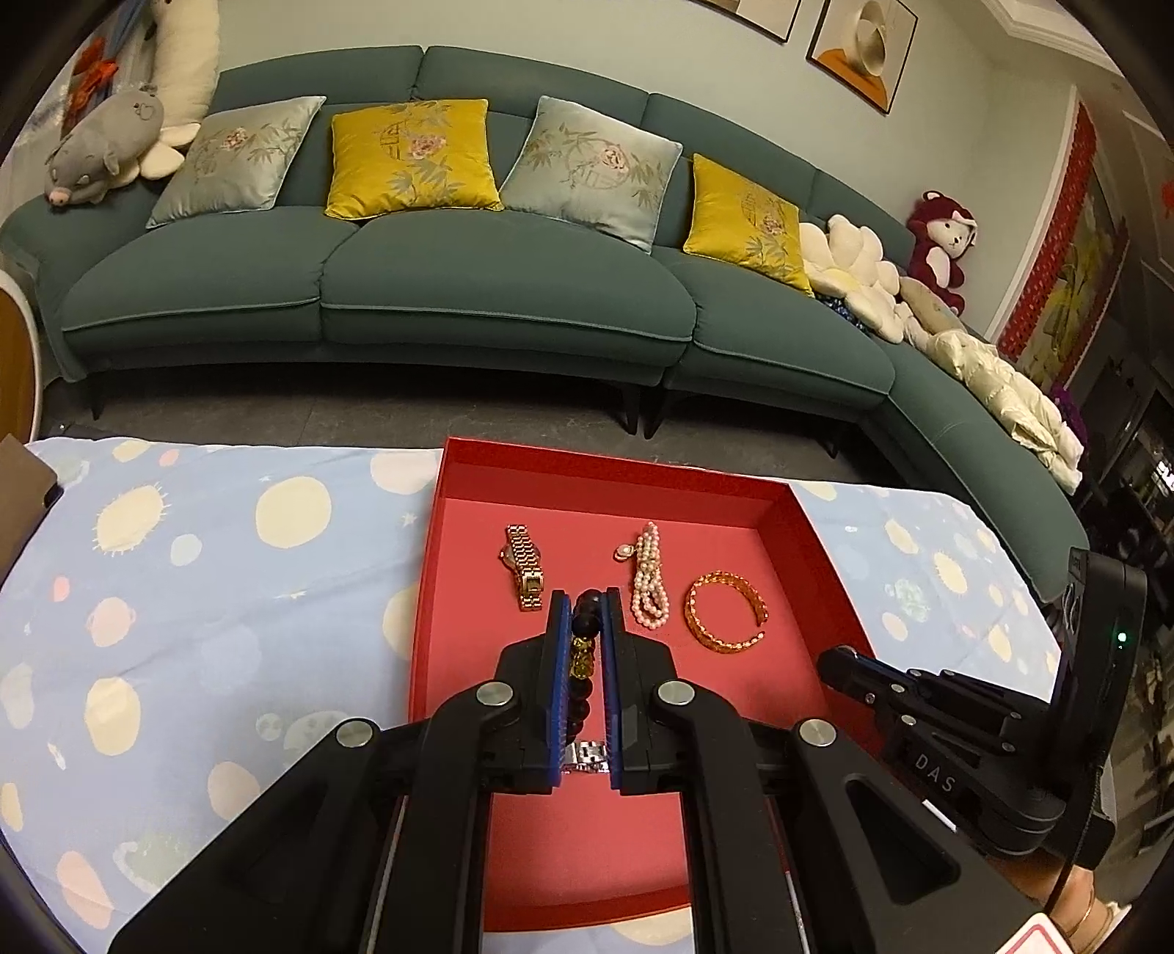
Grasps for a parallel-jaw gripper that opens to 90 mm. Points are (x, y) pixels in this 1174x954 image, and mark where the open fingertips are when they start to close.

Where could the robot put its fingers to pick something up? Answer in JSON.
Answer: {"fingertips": [[679, 573], [768, 654]]}

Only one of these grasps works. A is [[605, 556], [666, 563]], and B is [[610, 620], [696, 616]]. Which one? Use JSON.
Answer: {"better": "A", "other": "slips"}

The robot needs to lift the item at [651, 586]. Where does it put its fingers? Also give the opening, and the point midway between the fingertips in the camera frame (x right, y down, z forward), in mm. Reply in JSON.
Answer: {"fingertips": [[597, 561], [677, 561]], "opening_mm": 54, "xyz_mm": [30, 42, 278]}

